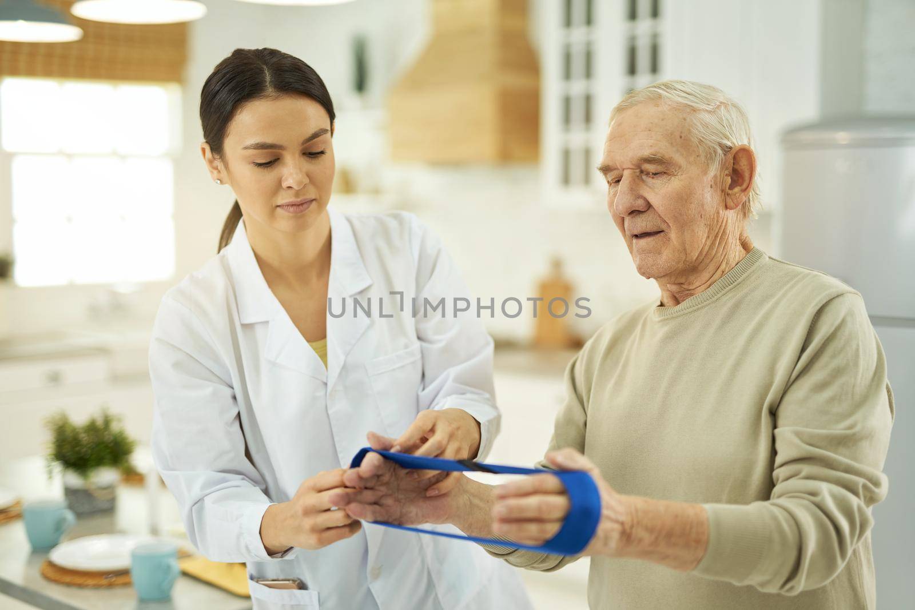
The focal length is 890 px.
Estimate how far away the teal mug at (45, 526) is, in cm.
198.0
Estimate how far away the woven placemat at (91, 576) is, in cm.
180.8
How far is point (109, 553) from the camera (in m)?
1.920
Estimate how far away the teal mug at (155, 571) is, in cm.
169.5
